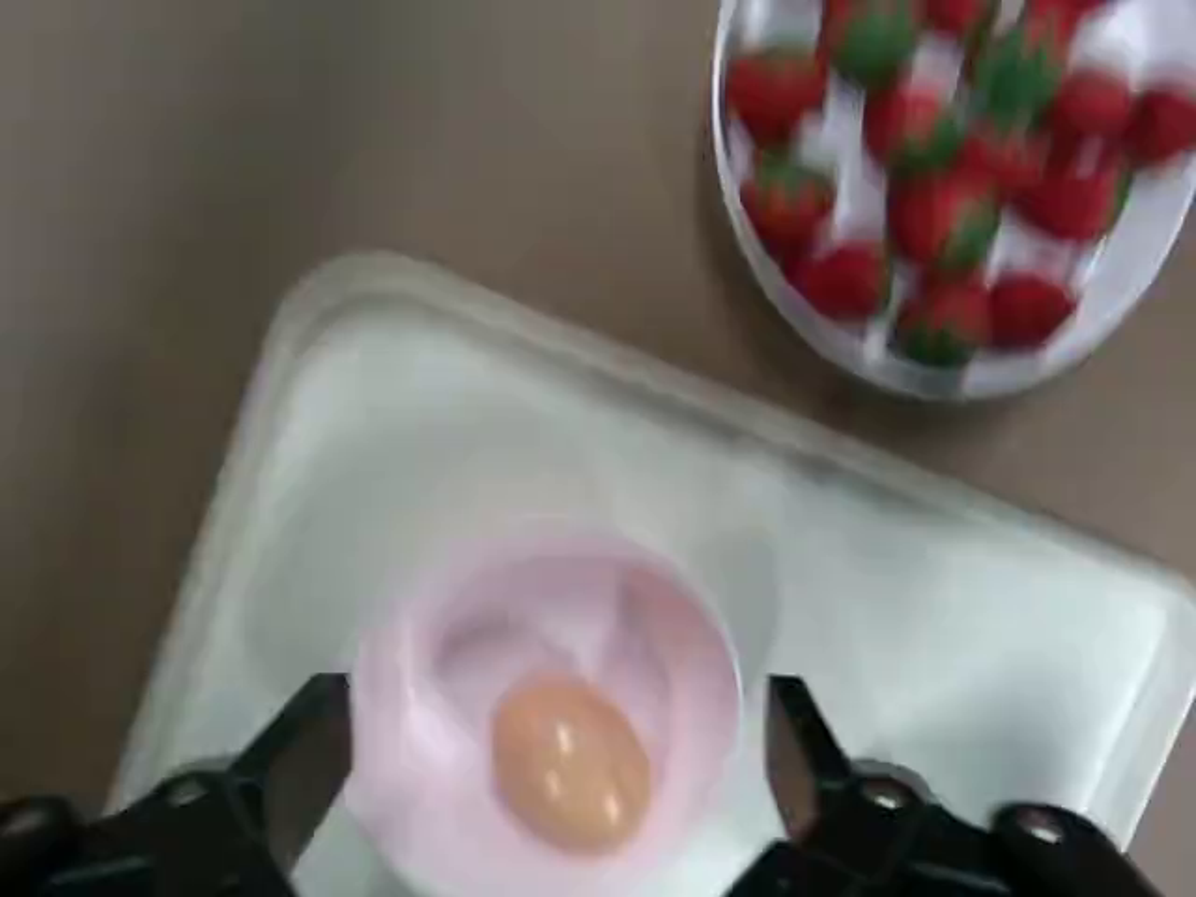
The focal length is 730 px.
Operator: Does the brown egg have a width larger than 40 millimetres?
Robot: yes
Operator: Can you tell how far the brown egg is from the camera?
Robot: 226 millimetres.
